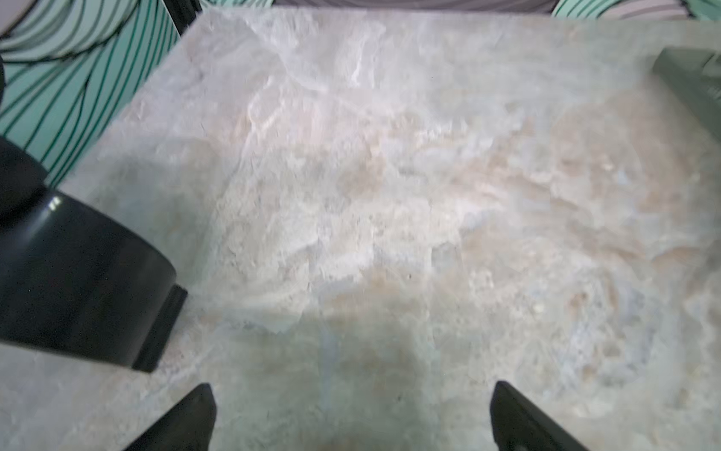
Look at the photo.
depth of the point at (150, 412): 5.2 inches
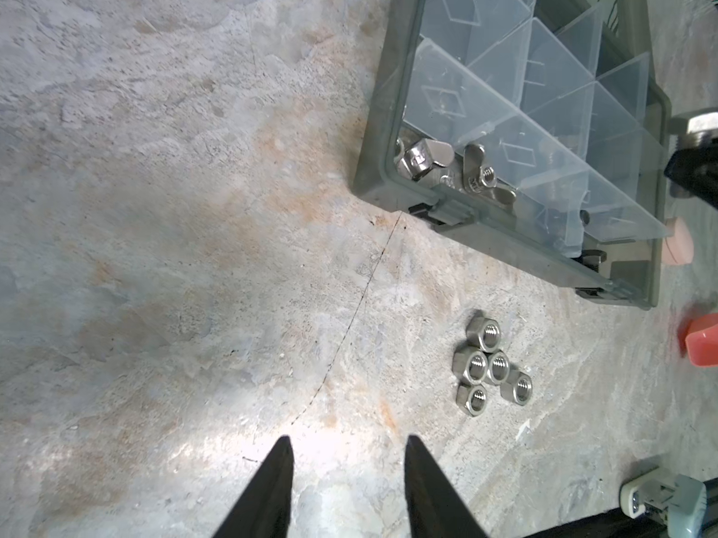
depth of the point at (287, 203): 6.9 inches
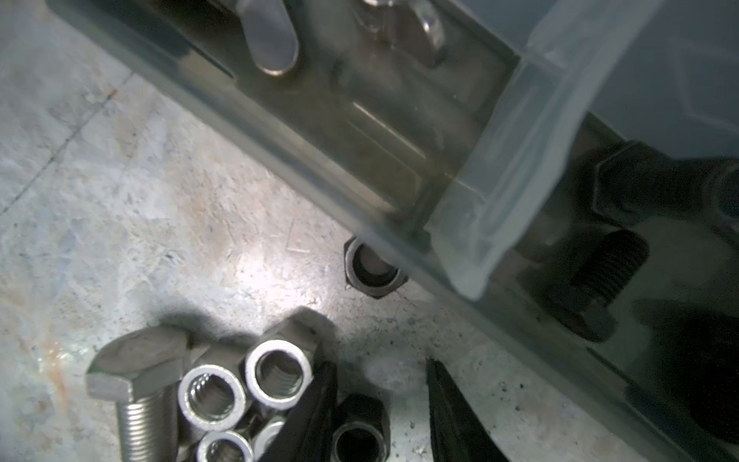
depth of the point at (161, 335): 3.6 inches
